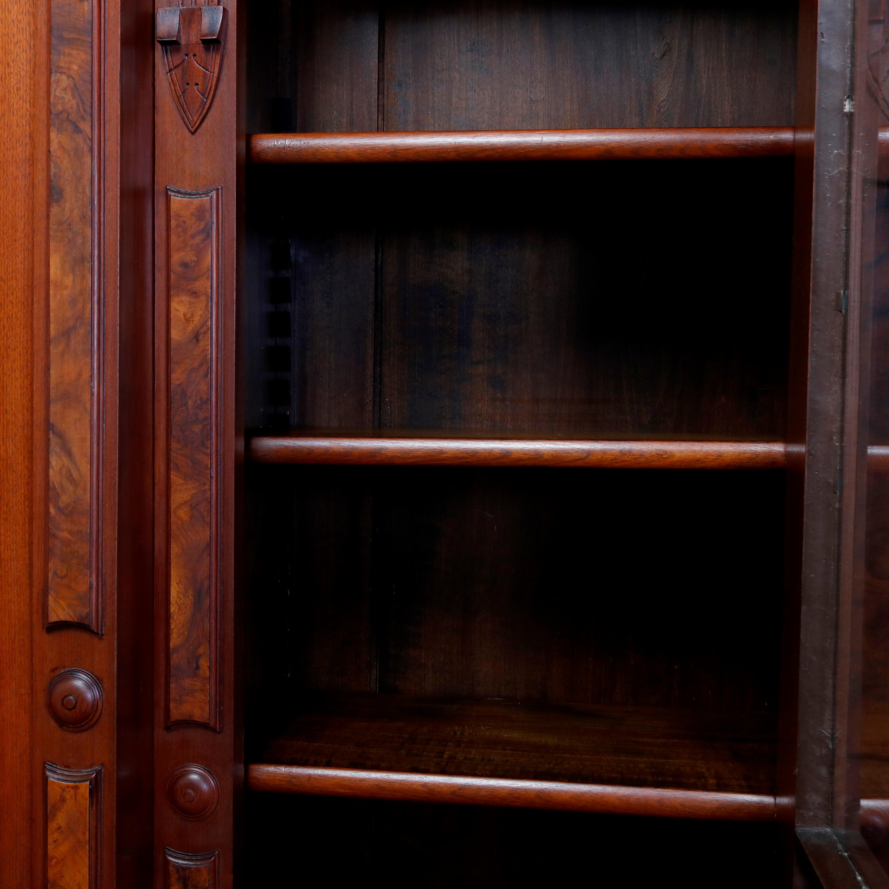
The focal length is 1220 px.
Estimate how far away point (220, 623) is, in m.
1.279
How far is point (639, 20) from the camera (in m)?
1.532
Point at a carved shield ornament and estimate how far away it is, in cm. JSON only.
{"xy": [192, 56], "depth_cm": 126.8}
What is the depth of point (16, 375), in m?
1.253
